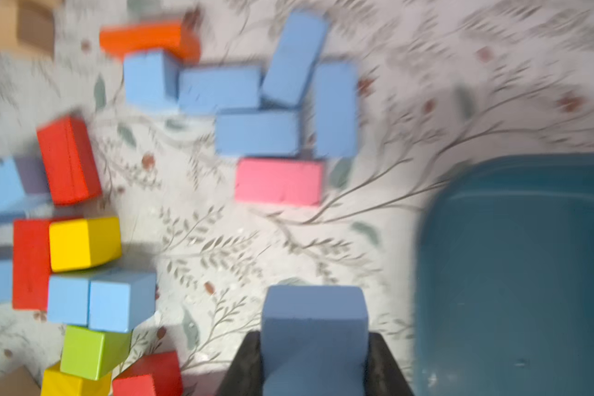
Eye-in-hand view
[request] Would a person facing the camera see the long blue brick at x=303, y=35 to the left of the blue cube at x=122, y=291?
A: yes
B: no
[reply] A
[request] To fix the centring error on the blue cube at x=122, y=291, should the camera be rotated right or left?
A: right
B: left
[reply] B
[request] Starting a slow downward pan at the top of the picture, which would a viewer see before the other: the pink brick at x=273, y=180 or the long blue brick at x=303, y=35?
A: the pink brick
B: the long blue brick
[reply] B
